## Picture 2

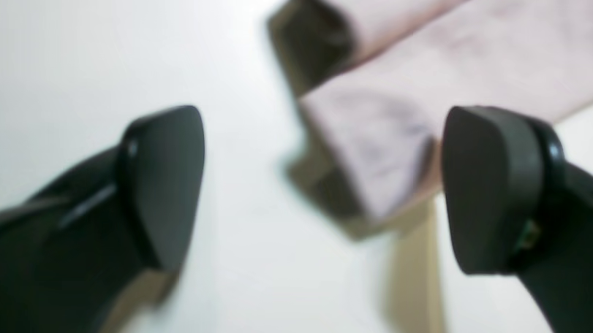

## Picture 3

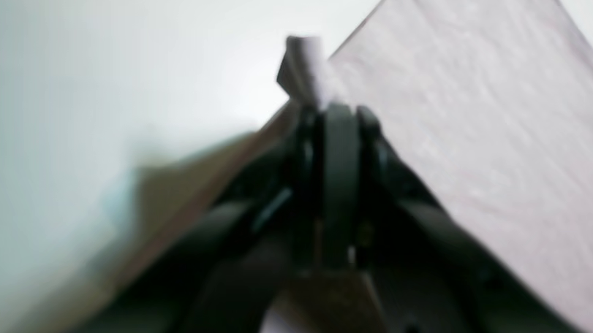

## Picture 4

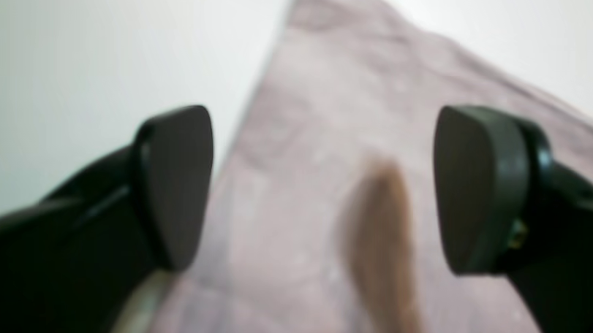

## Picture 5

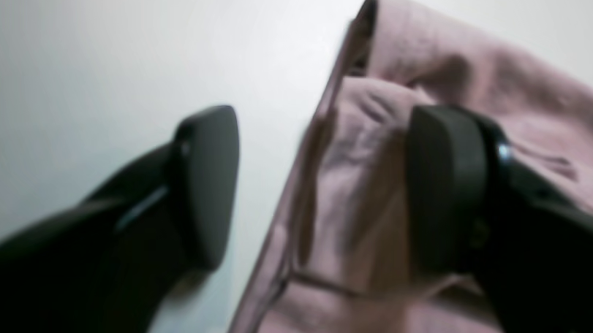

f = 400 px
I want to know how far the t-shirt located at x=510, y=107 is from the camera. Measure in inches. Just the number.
5.4
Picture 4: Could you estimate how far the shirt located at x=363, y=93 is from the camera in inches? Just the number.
5.8
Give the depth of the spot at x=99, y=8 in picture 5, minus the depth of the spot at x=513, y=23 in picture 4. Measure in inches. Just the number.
-1.0
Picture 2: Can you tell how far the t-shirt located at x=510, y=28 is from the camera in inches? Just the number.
5.5
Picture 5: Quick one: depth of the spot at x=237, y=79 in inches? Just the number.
5.3
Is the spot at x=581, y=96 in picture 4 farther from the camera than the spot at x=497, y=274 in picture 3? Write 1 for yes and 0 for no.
1
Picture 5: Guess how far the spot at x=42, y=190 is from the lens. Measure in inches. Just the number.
4.6
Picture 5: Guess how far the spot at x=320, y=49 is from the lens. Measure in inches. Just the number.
5.6
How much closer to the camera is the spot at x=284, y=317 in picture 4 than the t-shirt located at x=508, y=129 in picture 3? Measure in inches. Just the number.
4.2
